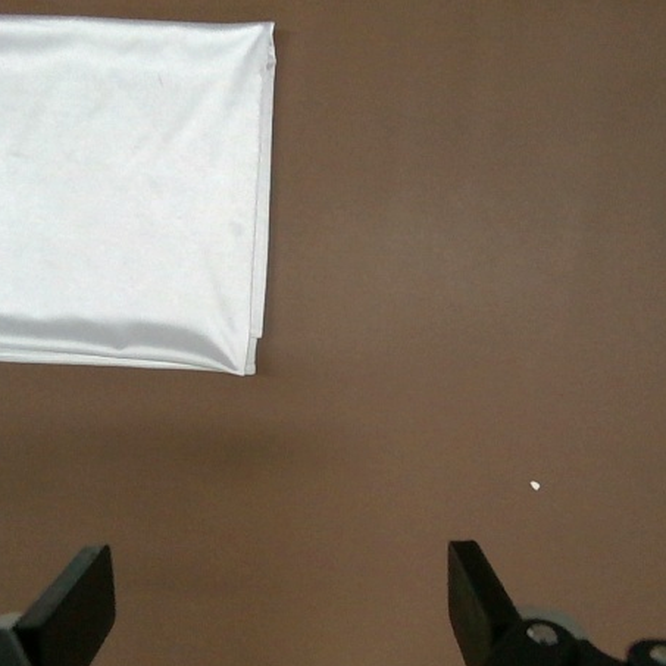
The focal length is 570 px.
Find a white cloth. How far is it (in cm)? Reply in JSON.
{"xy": [59, 175], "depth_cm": 58.2}
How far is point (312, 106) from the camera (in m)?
0.57
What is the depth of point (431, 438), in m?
0.59
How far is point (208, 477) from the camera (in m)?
0.60
